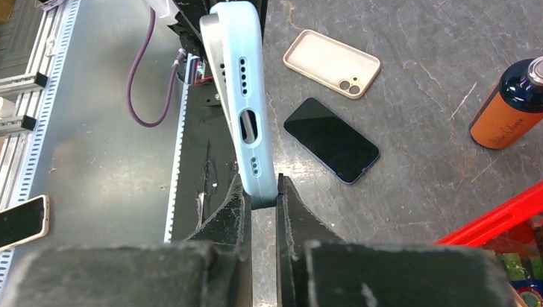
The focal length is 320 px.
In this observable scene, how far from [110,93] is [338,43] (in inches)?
18.55

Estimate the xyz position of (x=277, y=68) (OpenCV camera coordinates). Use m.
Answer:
(0.010, -0.148, 0.560)

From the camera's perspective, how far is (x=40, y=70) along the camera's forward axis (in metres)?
0.760

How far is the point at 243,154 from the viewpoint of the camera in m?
0.105

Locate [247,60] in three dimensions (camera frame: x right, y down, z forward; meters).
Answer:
(-0.007, -0.028, 0.095)

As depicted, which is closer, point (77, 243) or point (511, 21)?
point (511, 21)

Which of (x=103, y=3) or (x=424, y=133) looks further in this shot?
(x=103, y=3)

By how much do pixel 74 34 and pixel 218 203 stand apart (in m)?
0.590

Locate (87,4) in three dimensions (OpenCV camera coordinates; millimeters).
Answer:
(-458, -371, 781)

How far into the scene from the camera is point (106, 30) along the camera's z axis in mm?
729

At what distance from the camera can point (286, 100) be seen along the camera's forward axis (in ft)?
1.758

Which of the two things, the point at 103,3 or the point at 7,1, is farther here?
the point at 7,1

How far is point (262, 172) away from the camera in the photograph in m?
0.110

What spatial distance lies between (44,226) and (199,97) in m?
0.379

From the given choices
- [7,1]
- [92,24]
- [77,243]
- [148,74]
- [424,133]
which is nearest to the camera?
[424,133]

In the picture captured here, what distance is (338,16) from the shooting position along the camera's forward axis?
552 millimetres

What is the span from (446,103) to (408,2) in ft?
0.619

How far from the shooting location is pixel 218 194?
1.716 ft

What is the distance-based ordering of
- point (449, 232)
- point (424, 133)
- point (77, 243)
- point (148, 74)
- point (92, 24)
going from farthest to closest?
point (92, 24), point (148, 74), point (77, 243), point (424, 133), point (449, 232)

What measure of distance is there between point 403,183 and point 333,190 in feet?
0.316

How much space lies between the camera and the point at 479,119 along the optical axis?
38.6cm

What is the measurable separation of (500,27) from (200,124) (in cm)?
49.2

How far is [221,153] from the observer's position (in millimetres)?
541
